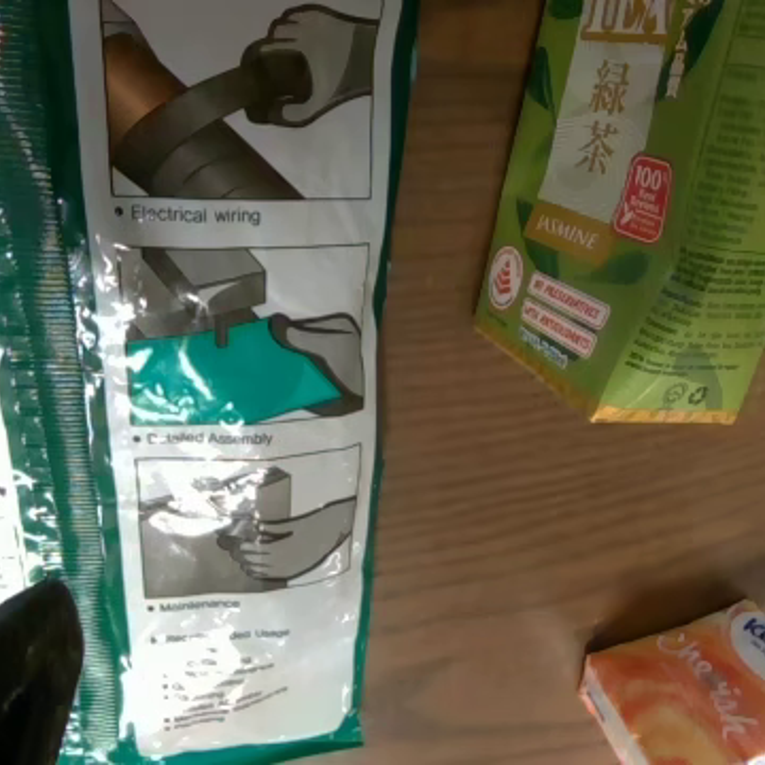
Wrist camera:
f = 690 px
**Question:** To drag the packet at (691, 94) toward the middle of the image, which side of it do you hold, right or left? Return JSON.
**Answer:** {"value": "left"}

**Question:** To nudge the packet at (691, 94) with the gripper, which way should the gripper head, right or left, from the camera's view? Return JSON.
**Answer:** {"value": "right"}

